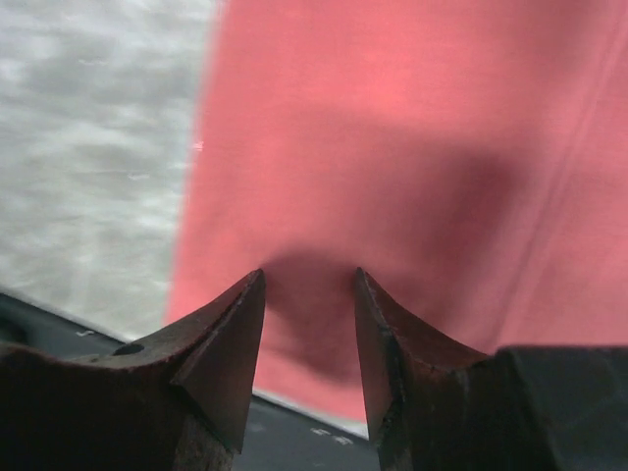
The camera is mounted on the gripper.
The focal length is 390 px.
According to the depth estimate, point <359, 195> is 14.1 centimeters from the camera.
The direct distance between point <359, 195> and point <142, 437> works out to 10.3 centimeters.
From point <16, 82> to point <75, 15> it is 3.9 centimeters.
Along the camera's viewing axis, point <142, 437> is 5.7 centimeters out.
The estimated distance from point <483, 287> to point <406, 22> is 9.6 centimeters.
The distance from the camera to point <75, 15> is 13.8 centimeters.
